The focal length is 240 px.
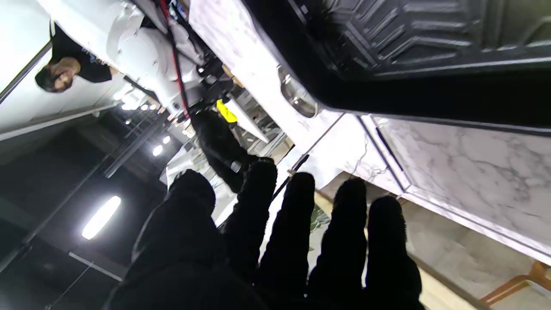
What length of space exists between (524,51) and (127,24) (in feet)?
1.438

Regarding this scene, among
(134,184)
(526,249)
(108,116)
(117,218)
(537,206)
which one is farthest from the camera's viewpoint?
(108,116)

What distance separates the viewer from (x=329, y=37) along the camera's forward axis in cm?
34.1

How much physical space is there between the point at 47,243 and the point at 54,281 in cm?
47.0

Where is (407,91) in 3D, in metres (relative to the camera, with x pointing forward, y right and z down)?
(0.297, 0.173, -0.092)

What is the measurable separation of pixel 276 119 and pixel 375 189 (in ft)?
1.667

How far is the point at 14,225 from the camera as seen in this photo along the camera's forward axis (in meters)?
2.786

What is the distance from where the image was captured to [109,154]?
4.893 metres

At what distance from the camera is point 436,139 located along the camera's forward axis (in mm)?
345

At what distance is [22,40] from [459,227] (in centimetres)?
397.0

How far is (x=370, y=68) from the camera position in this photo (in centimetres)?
32.9

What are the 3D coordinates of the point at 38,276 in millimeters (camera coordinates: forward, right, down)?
(2726, -2743, 1316)

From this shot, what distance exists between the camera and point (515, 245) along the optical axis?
39.1 centimetres

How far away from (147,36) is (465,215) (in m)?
0.629

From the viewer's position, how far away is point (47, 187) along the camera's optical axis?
346.6 cm

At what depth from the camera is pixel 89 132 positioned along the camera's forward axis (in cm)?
497.8

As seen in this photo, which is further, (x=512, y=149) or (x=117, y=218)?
(x=117, y=218)

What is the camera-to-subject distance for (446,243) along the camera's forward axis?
0.652 metres

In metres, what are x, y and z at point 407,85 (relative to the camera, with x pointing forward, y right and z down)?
(0.296, 0.174, -0.101)

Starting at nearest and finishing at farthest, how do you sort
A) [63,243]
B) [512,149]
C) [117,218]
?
[512,149] < [63,243] < [117,218]

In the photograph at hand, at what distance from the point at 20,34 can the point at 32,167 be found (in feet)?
6.752

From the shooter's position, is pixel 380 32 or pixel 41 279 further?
pixel 41 279

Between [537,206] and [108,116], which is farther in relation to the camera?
[108,116]
